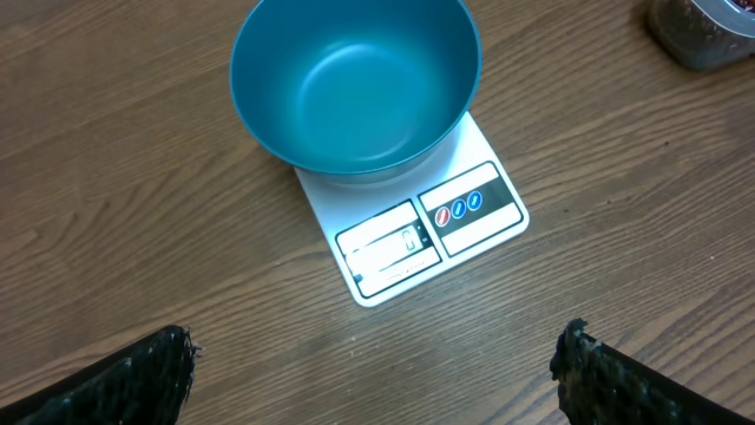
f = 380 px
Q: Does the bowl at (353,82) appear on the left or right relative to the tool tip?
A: left
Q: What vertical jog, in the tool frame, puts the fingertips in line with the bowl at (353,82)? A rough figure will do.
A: 3 cm up
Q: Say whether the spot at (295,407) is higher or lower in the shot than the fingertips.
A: lower
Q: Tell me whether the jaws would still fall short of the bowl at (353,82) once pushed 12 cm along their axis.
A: yes
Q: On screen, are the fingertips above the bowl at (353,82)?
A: no
